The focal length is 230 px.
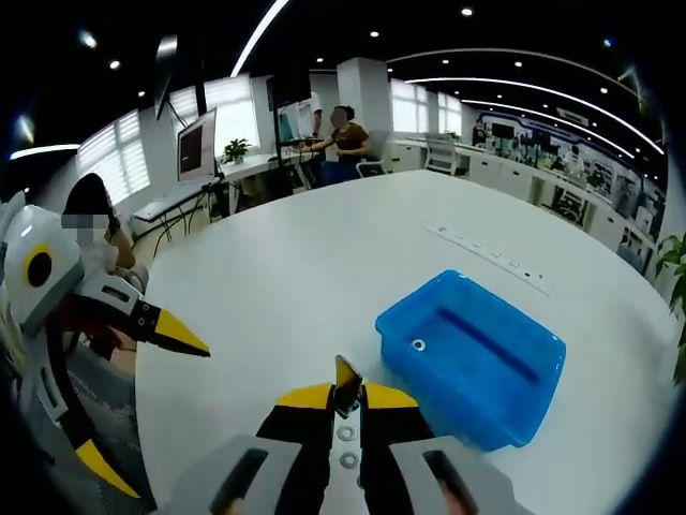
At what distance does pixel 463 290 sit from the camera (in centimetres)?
22.6

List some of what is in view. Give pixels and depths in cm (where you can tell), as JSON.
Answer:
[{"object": "white table", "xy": [322, 259], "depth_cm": 36.9}, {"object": "power strip", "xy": [488, 254], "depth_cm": 35.2}, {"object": "tweezers", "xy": [345, 380]}, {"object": "blue container", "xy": [482, 376], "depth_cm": 17.8}]

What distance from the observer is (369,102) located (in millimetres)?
3069

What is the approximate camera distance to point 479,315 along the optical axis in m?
0.215

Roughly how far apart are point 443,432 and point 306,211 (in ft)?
1.741

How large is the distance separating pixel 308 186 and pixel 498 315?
7.142 feet

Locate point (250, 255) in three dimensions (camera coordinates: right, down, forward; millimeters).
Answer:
(-178, -28, 395)

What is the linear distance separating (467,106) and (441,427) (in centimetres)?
636.8

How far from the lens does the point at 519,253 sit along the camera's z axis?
0.350 metres

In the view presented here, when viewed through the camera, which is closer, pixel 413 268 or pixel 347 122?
pixel 413 268

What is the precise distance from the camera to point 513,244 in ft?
1.251

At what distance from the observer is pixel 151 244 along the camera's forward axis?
7.396 feet

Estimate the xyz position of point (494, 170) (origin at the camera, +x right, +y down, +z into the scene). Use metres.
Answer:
(1.447, -0.985, 1.703)

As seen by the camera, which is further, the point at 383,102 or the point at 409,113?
the point at 409,113

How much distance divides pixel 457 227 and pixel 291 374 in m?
0.424

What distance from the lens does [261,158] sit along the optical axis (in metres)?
2.190

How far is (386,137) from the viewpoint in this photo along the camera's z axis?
1.707 m

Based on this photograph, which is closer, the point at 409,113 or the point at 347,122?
the point at 347,122
